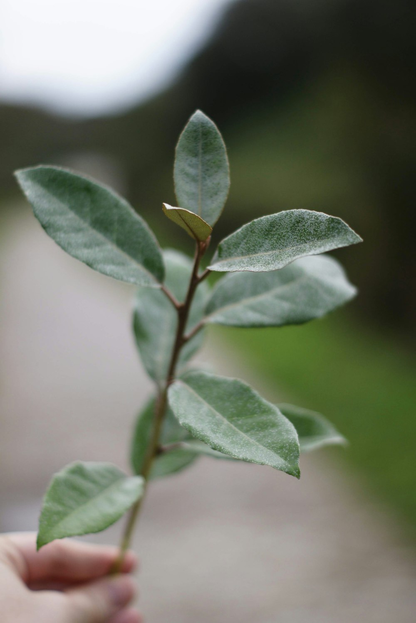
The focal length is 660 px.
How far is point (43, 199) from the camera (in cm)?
22.3
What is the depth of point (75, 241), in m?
0.227
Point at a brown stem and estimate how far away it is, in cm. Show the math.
Location: (163, 399)
Opposite edges: (118, 571), (201, 245)
Apparent size = sqrt((201 - 118)^2 + (571 - 245)^2) = 336 px
Actual size: about 13.7 cm
Distance = focal length * actual size / apparent size = 660 * 13.7 / 336 = 26.9 cm
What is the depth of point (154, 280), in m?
0.248
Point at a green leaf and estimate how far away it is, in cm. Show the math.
Location: (280, 294)
Opposite edges: (206, 309), (348, 281)
Apparent size = sqrt((348 - 206)^2 + (309 - 281)^2) = 145 px
Actual size: about 5.7 cm
Distance = focal length * actual size / apparent size = 660 * 5.7 / 145 = 25.9 cm
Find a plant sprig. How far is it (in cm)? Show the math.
Location: (181, 322)
Opposite edges: (118, 569), (215, 126)
Apparent size = sqrt((215 - 118)^2 + (569 - 126)^2) = 453 px
Actual size: about 16.4 cm
Distance = focal length * actual size / apparent size = 660 * 16.4 / 453 = 23.9 cm
